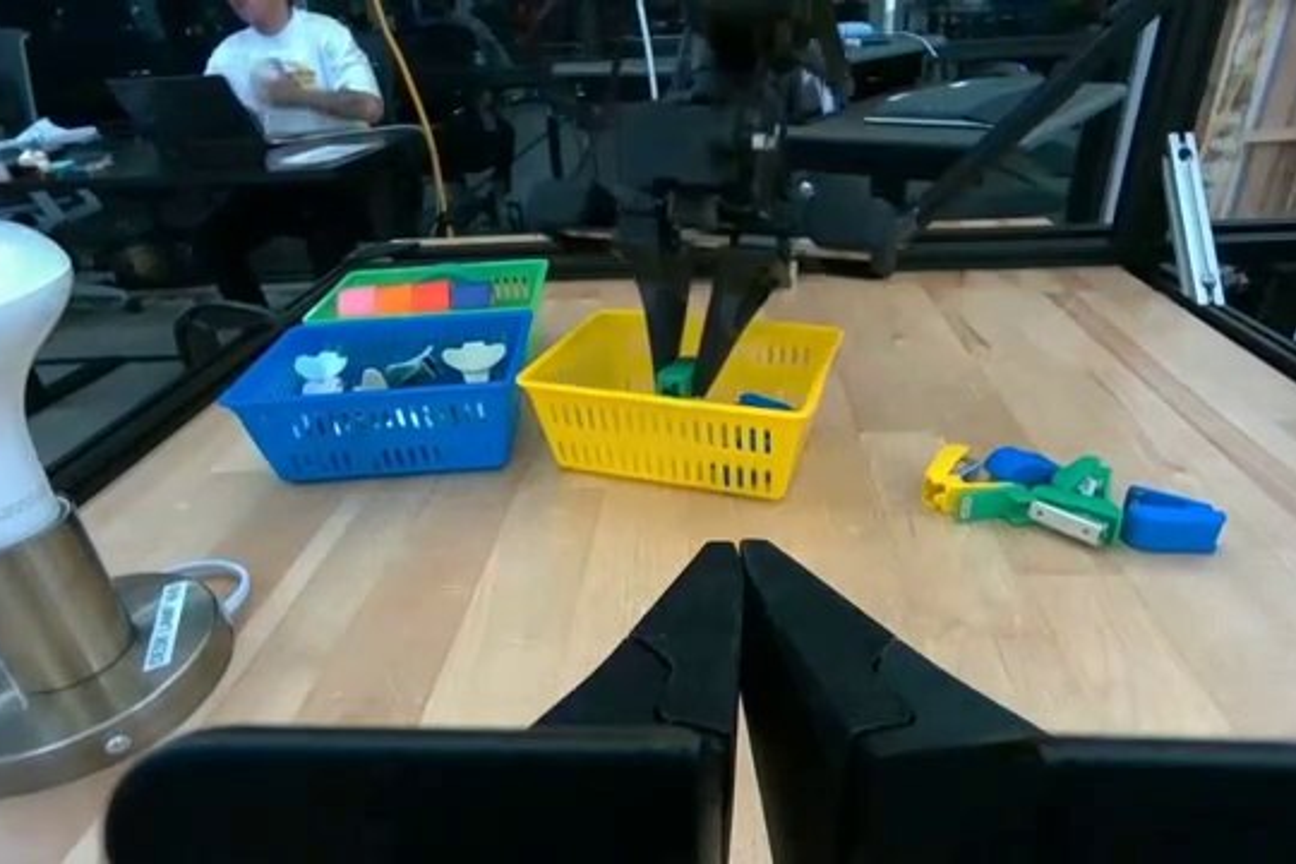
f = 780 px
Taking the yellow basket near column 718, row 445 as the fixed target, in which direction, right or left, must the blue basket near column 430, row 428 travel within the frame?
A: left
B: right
B

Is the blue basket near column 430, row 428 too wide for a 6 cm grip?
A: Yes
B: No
A

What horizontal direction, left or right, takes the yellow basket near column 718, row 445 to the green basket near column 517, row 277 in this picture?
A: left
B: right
A

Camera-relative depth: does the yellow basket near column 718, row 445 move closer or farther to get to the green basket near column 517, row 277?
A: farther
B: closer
A

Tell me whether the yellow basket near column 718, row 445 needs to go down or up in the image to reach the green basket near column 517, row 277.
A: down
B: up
B

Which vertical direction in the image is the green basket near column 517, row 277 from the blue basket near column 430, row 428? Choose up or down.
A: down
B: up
B

